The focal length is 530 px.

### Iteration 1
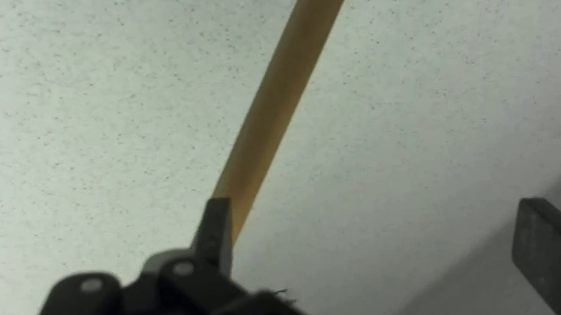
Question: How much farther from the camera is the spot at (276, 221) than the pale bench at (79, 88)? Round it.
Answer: 0.14 metres

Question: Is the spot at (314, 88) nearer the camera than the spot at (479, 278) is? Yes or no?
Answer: yes

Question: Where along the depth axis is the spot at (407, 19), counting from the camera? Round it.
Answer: 0.36 metres

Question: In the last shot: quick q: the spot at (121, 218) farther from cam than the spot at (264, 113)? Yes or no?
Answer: yes


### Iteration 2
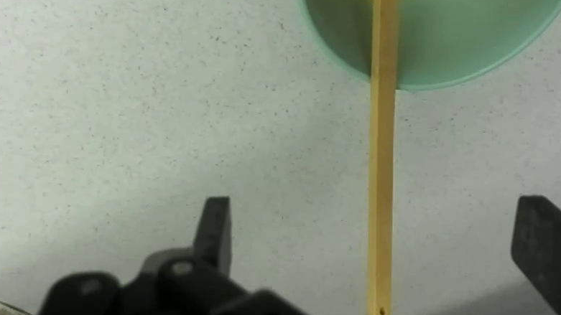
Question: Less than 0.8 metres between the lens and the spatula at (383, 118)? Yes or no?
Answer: yes

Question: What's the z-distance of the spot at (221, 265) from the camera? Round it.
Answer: 0.13 metres

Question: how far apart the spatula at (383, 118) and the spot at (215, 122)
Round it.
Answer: 0.18 metres

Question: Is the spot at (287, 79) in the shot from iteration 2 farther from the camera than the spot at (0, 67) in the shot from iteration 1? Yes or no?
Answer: yes

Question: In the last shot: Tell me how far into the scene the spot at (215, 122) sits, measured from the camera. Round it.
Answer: 0.46 metres

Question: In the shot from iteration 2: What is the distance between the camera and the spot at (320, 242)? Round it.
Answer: 0.55 metres

